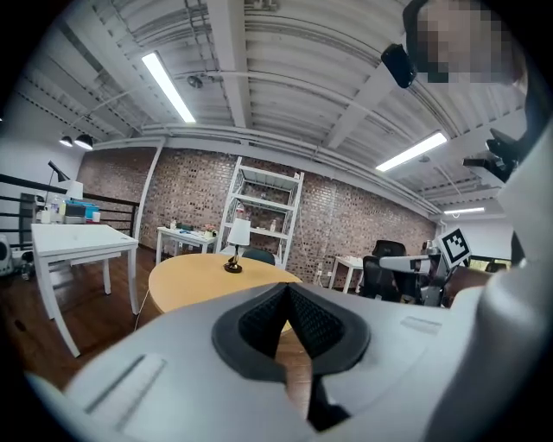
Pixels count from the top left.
Checking point [268, 104] against point [342, 191], the one with less depth is point [268, 104].
Of the two, point [278, 275] and point [197, 199], the farther is point [197, 199].
Point [197, 199] and point [342, 191] are 3.0m apart.
